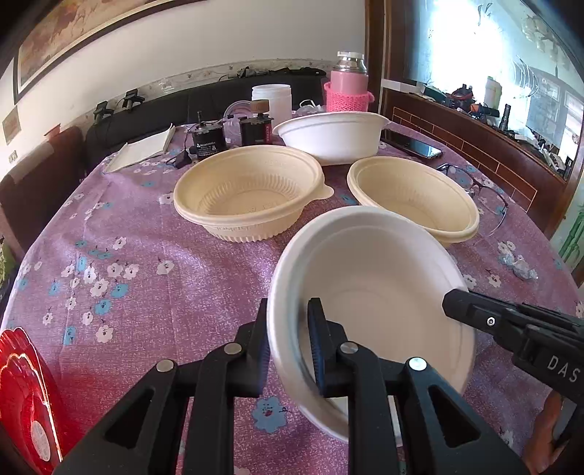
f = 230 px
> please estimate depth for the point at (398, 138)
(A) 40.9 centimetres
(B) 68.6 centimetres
(A)
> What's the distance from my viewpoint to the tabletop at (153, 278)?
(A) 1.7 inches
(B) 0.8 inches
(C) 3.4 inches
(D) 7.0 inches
(D)
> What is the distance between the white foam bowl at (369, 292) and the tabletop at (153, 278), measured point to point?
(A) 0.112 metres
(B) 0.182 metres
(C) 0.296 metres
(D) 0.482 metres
(B)
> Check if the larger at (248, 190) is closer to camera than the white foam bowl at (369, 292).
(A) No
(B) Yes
(A)
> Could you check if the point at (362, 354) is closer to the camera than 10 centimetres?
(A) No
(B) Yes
(B)
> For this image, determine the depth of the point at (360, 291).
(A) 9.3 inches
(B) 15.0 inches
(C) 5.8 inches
(C)
